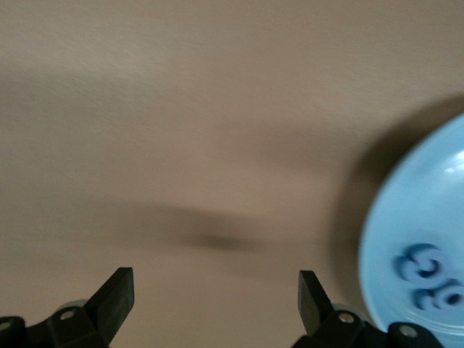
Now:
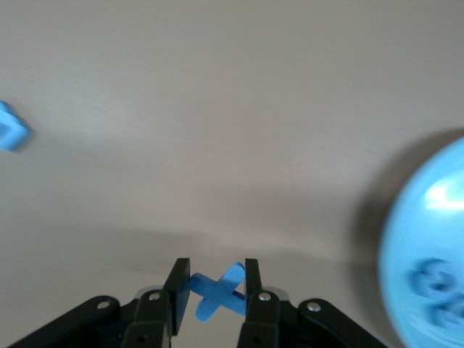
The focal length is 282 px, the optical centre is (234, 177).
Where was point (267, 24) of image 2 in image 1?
out of view
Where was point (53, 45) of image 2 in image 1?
out of view
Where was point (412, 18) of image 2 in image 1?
out of view
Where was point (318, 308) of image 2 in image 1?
on the gripper
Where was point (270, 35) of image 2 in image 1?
out of view
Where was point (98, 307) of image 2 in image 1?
on the gripper
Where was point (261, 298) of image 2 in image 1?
on the gripper
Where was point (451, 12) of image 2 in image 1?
out of view
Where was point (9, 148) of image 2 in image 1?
out of view
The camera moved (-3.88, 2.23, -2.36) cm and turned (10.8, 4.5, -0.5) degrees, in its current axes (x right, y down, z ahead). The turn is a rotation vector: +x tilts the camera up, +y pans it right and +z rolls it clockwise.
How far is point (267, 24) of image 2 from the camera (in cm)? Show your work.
Match in image 1: out of view, so can't triangulate
Depth ≈ 21.2 cm
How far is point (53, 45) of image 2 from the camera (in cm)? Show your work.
Match in image 1: out of view, so can't triangulate
Depth ≈ 20.8 cm
